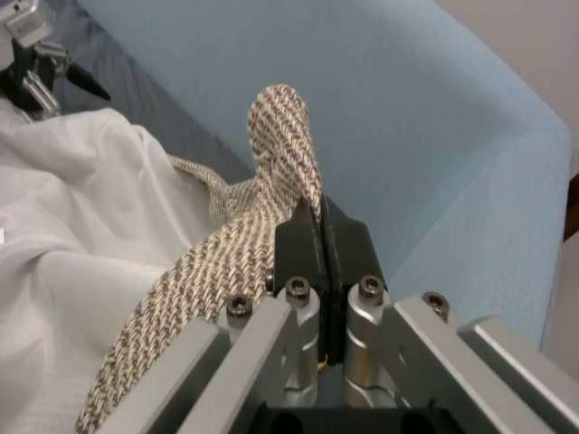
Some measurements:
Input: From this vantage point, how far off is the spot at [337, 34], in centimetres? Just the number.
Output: 51.2
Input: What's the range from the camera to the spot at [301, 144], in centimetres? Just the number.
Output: 13.4
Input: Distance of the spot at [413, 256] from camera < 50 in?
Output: Yep
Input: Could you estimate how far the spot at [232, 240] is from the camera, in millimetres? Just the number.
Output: 135
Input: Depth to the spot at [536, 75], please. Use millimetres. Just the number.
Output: 517
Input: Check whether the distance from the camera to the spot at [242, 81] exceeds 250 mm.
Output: Yep
